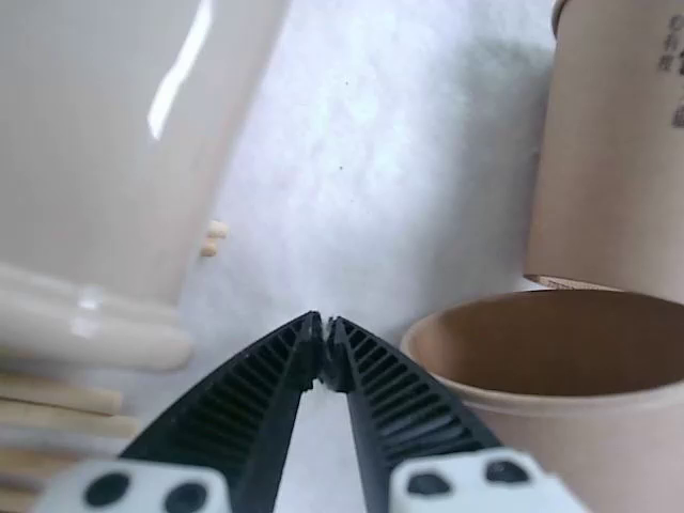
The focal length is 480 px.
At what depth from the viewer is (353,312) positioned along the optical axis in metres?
0.15

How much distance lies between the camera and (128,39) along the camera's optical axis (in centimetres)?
13.7

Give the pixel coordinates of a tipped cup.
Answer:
(556,363)

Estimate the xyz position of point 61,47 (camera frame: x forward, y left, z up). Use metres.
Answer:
(0.131, 0.074, 0.054)

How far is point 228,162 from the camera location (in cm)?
14.7

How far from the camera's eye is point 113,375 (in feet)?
0.42

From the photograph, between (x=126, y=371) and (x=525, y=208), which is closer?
(x=126, y=371)

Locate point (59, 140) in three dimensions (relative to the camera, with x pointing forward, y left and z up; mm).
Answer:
(129, 73, 29)

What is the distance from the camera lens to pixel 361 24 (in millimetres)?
162

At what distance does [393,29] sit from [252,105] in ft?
0.19

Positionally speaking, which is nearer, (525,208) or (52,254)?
(52,254)

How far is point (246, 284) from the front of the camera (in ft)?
0.47

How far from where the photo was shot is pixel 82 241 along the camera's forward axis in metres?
0.13

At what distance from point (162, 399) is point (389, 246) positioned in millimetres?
82

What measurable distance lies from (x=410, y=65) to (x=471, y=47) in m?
0.03

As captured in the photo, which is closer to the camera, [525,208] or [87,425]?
[87,425]

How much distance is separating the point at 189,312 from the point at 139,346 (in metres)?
0.02

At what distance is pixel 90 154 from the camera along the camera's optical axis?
131mm
